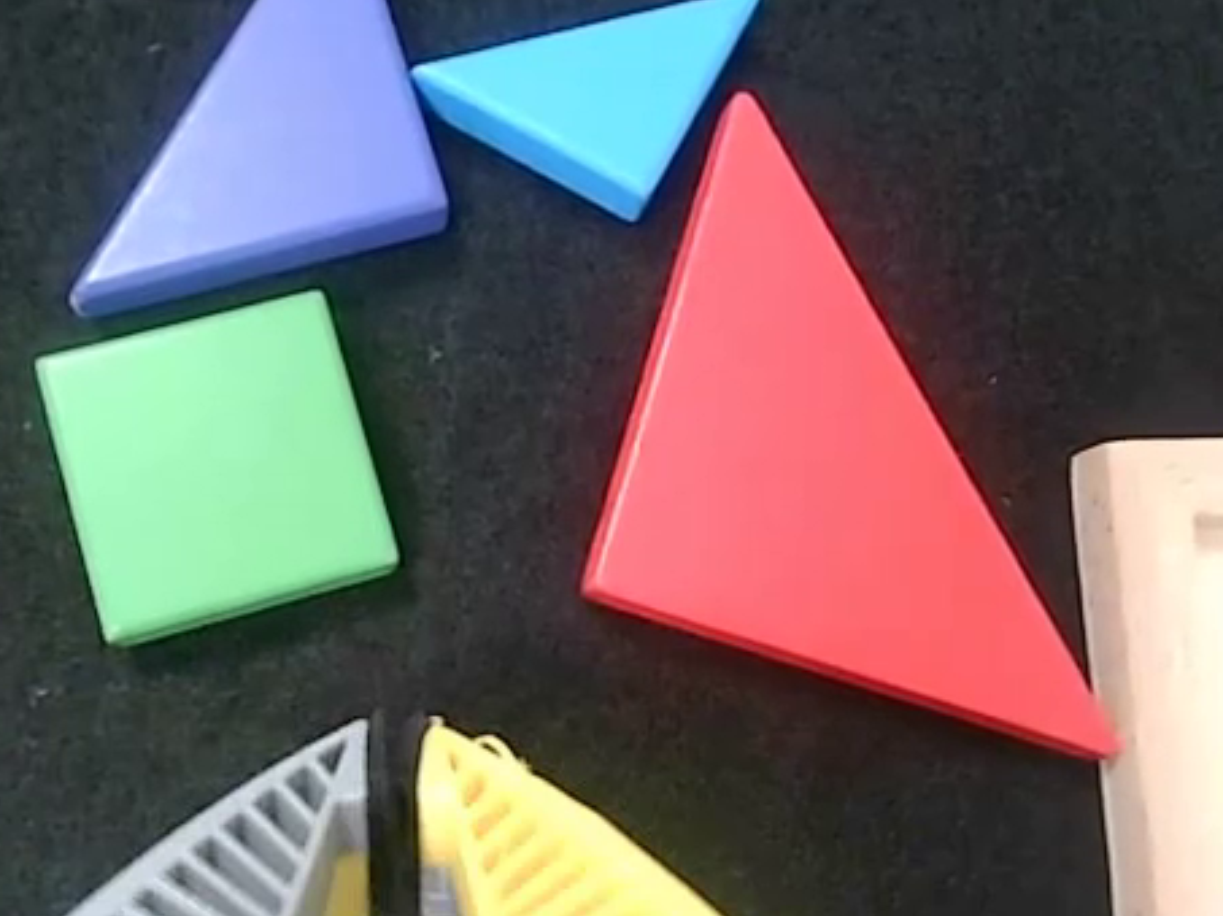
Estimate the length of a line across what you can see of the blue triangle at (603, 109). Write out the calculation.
Actual size ~ 2.7 cm
Edge pixels: (584, 25), (629, 219)
Size in the image = sqrt((629 - 584)**2 + (219 - 25)**2) = 199 px
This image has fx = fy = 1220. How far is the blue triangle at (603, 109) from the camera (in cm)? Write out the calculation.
Distance from the camera = focal length * actual size / size in the image = 1220 * 2.7 / 199 = 16.6 cm
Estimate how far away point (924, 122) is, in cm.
17.9
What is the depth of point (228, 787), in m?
0.161
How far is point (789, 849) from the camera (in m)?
0.161
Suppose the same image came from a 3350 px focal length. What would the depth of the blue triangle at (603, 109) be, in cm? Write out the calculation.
Distance from the camera = focal length * actual size / size in the image = 3350 * 2.7 / 199 = 45.5 cm
